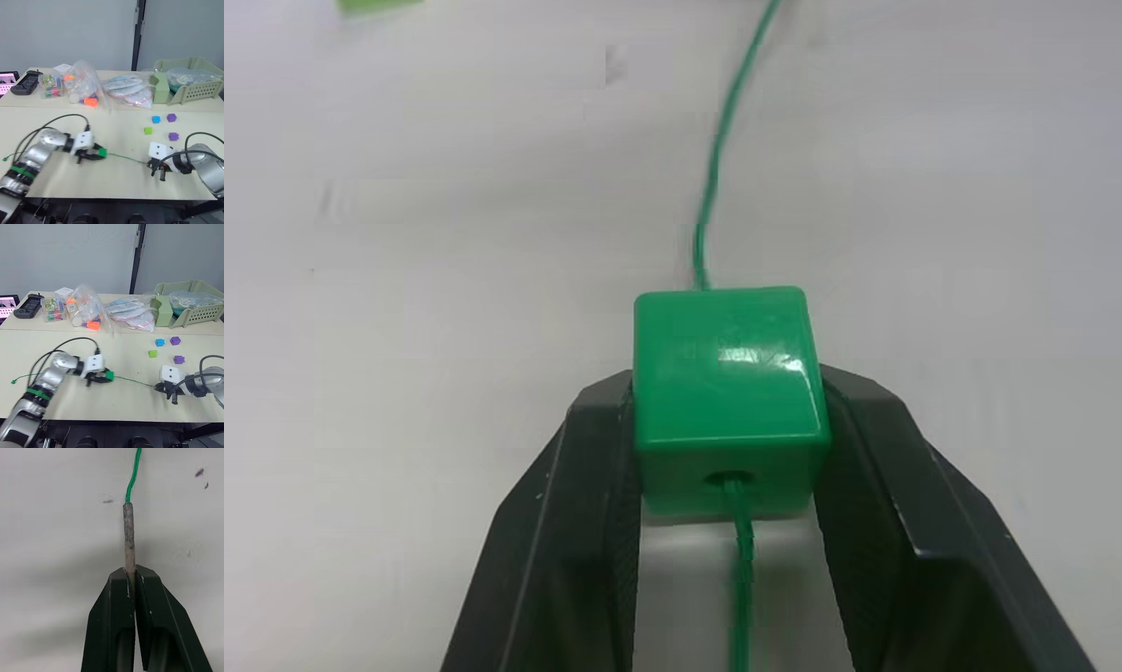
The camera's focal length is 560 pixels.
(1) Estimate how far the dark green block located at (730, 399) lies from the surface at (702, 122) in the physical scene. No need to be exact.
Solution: ~10 cm
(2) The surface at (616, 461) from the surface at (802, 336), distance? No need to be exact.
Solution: ~3 cm
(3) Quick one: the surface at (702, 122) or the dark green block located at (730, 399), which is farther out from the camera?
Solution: The surface at (702, 122)
